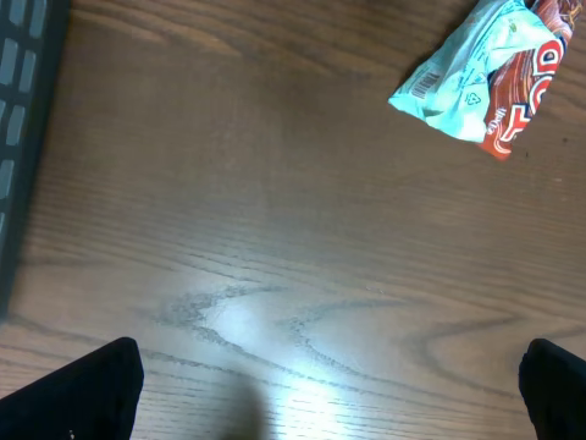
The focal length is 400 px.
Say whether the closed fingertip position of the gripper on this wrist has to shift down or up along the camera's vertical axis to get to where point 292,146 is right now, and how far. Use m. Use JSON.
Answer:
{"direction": "up", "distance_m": 0.095}

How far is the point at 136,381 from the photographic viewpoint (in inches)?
3.87

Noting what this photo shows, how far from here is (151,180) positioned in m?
0.33

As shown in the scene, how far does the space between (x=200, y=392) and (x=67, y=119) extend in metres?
0.25

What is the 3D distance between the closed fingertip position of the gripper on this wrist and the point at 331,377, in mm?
272

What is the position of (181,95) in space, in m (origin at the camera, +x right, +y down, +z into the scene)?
(-0.088, -0.098, 0.324)

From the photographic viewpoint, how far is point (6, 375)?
34.1 centimetres

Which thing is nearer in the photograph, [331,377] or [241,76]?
[241,76]

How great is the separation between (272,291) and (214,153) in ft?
0.41

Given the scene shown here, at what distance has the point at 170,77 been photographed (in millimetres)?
323

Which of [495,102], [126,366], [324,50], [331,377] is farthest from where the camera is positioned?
[331,377]

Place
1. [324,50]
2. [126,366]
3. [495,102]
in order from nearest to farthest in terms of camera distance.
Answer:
[126,366] < [495,102] < [324,50]

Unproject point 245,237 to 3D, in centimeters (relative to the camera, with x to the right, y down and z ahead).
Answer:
(-3.8, 1.5, 33.4)

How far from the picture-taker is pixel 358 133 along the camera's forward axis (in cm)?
32.7

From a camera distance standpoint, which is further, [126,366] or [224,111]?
[224,111]

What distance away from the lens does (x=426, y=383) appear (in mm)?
347

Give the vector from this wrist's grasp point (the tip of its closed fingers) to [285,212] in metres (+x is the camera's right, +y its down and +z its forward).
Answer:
(-0.014, -0.041, 0.238)

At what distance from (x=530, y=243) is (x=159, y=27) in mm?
361

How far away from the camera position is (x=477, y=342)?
1.129 ft

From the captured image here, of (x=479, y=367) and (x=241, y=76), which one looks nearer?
(x=241, y=76)

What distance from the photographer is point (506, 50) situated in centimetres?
27.7

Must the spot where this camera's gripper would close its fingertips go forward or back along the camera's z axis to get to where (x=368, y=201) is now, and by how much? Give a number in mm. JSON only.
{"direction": "forward", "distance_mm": 238}

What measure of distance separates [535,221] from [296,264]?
0.22 m

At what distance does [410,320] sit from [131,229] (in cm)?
24.8

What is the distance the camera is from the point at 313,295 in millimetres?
339

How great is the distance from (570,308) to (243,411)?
31.1cm

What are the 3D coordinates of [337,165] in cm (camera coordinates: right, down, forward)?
(3.8, -4.5, 33.0)
